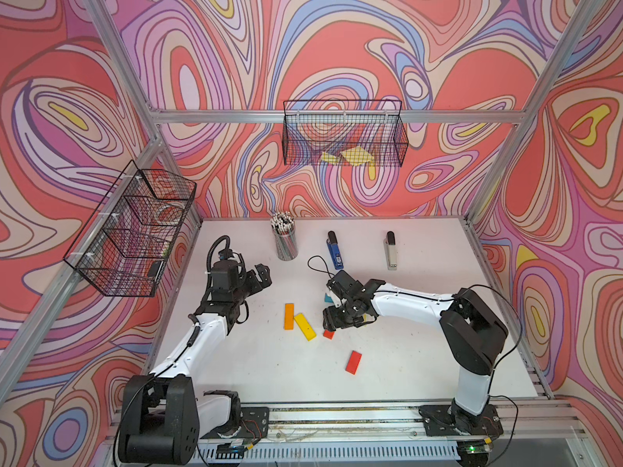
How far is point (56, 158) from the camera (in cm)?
60.7
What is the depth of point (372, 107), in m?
0.926
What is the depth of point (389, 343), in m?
0.889
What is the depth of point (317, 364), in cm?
84.9
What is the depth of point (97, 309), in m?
0.729
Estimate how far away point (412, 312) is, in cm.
56.9
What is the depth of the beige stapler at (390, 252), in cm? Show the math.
Edges: (388, 232), (392, 271)
Real size ≈ 15.0 cm
Size in pixels = √((392 − 388)² + (271 − 232)²) = 39 px
Focal length ≈ 290 px
Depth = focal length × real size / size in pixels = 290 × 15.0 / 39 = 111.5 cm
